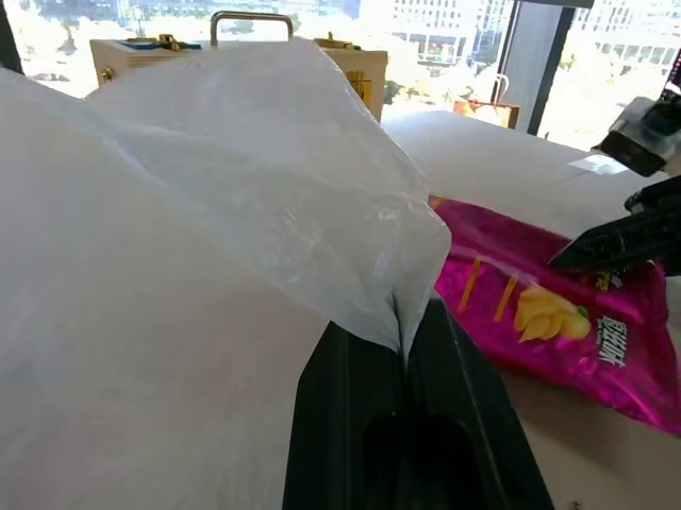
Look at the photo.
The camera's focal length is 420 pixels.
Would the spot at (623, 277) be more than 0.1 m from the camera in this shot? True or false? true
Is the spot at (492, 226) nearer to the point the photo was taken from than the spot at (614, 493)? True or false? false
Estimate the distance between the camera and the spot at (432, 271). It's about 0.077 m away.
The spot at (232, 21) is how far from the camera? Maybe 0.437 m.
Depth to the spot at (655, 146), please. 0.257 m, roughly.
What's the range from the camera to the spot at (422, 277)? I'd estimate 0.076 m.
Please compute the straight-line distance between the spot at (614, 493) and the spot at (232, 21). I'd say 0.491 m.
